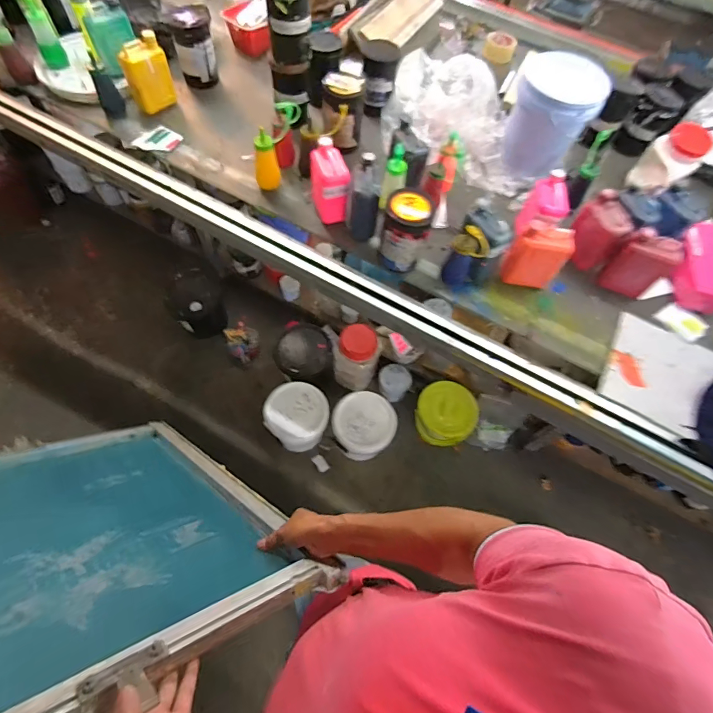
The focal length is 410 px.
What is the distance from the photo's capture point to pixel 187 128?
1161 millimetres

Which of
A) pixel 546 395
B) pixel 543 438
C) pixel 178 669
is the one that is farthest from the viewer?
pixel 543 438

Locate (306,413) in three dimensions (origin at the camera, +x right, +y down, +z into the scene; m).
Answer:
(-0.166, 0.186, 1.334)

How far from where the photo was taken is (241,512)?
739 millimetres

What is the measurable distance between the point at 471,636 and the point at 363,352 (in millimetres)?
1189

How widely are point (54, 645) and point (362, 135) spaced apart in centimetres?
124.4

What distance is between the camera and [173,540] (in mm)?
665

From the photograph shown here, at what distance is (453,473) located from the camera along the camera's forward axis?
1.595 metres

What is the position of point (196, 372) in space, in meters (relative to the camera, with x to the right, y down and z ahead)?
(-0.649, 0.067, 1.651)

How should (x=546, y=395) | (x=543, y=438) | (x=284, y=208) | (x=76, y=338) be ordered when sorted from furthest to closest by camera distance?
(x=76, y=338), (x=543, y=438), (x=284, y=208), (x=546, y=395)

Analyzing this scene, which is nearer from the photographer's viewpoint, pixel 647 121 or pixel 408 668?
pixel 408 668

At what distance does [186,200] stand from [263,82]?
59.0cm

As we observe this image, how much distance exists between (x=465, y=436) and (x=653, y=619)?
121.0 cm

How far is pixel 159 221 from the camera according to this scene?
5.279ft

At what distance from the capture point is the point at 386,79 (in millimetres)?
1148

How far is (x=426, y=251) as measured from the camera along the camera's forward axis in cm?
99.2

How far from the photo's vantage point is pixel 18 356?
161.6 centimetres

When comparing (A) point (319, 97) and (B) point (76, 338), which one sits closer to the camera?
(A) point (319, 97)

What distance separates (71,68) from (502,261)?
1.308 metres

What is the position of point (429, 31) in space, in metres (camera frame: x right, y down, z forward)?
(0.234, -1.039, 1.300)

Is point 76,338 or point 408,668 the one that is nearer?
point 408,668

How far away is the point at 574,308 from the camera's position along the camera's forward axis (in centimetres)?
93.1

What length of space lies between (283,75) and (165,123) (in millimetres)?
386
